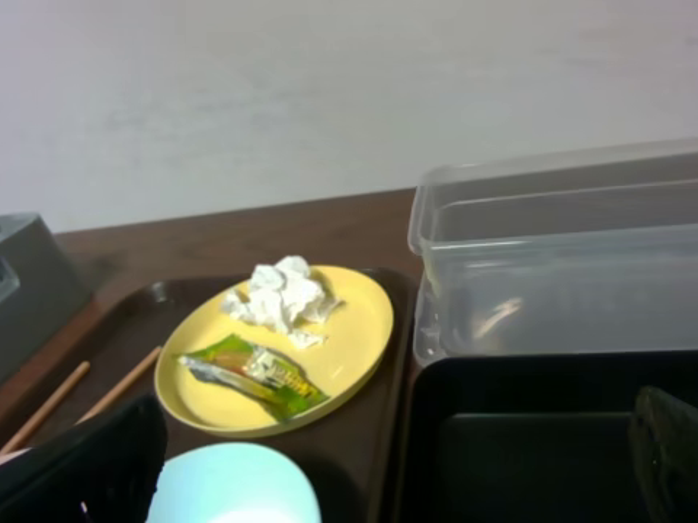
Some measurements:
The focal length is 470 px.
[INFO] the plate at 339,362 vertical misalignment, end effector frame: Down 145 mm
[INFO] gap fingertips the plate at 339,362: 263 mm
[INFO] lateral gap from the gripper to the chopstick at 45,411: Left 264 mm
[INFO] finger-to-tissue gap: 297 mm
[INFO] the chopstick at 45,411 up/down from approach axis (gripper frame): Down 184 mm
